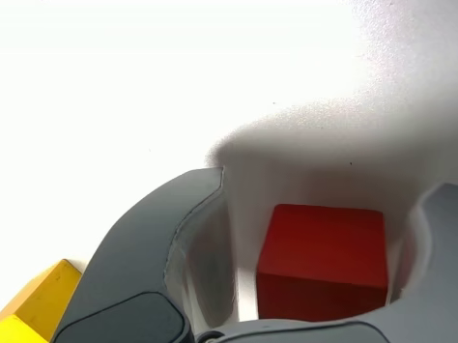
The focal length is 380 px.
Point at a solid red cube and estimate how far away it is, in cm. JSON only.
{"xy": [321, 271], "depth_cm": 11.1}
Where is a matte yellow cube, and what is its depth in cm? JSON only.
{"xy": [25, 326], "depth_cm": 17.9}
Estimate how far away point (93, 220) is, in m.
0.18
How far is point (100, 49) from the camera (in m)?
0.13
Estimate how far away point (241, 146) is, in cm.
14.0
